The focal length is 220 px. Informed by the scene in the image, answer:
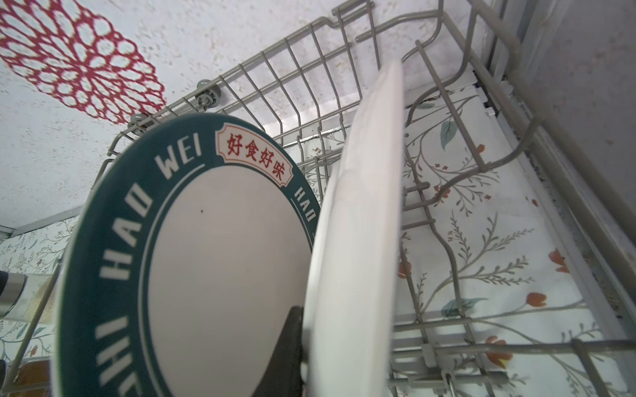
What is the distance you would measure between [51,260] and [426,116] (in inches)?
28.03

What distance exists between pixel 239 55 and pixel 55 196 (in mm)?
584

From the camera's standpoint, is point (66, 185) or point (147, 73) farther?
point (66, 185)

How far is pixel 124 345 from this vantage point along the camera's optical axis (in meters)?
0.067

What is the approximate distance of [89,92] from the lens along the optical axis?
0.979ft

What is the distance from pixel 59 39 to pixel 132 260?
0.330 metres

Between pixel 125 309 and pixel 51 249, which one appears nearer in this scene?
pixel 125 309

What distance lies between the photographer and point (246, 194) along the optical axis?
136 millimetres

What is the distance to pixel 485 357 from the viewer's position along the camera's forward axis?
0.146 meters

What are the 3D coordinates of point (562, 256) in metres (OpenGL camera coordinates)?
(0.171, -0.041, -0.154)

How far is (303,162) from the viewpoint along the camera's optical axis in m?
0.275

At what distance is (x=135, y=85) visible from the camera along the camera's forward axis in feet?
0.955

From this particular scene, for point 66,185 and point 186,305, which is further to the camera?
point 66,185

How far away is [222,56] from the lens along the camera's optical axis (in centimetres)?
26.1

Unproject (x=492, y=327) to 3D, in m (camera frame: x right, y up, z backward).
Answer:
(0.121, -0.086, -0.152)

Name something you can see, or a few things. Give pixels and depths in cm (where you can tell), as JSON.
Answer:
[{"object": "upright white plate", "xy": [357, 206]}, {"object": "lettered plate", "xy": [192, 257], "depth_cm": 9.8}]

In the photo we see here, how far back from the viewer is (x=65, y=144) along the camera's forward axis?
1.233 feet
